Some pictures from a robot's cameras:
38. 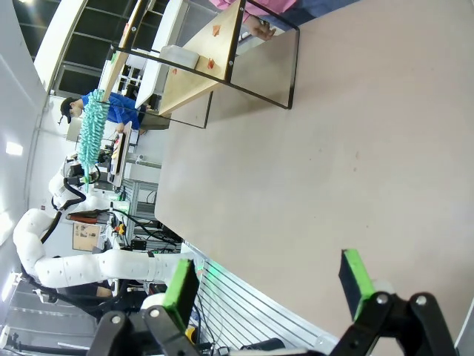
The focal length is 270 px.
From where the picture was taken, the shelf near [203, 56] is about 52.1 cm away.
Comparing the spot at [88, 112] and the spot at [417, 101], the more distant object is the spot at [88, 112].
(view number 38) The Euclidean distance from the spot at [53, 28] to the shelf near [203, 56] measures 504.7 cm.
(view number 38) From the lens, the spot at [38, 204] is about 420.5 cm away.
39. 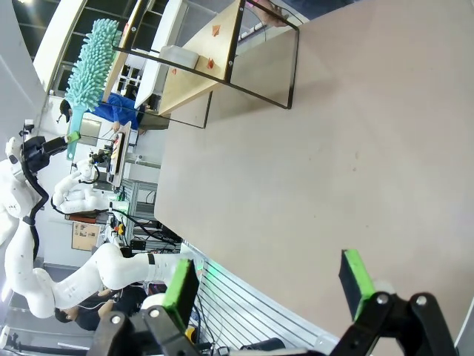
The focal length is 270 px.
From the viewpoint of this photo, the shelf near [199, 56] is 53.9 cm away.
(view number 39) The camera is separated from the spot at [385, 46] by 34.1 cm.
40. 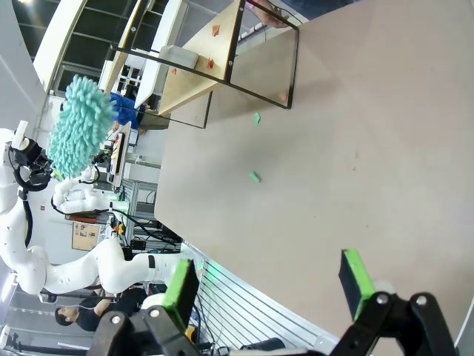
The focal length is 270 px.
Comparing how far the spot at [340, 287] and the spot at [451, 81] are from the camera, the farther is the spot at [340, 287].
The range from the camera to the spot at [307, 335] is 53.3 cm.
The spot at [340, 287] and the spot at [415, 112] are 27.7 cm apart.
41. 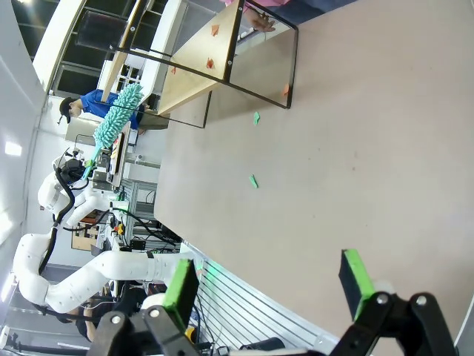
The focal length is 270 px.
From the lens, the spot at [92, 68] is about 415.2 cm away.
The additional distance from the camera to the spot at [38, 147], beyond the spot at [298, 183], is 356.4 cm.
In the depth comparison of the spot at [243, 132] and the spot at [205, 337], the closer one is the spot at [243, 132].
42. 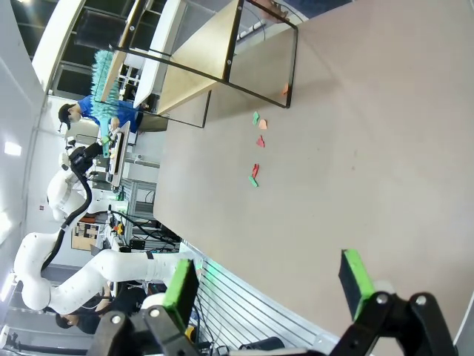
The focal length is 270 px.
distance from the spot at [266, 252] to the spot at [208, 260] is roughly 49.2 cm
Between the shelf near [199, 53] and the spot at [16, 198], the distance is 470.8 cm.
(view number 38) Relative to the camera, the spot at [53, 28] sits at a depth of 348.4 cm.
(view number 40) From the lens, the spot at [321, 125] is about 44.9 cm away.
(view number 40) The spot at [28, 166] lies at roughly 54.4 cm from the camera.
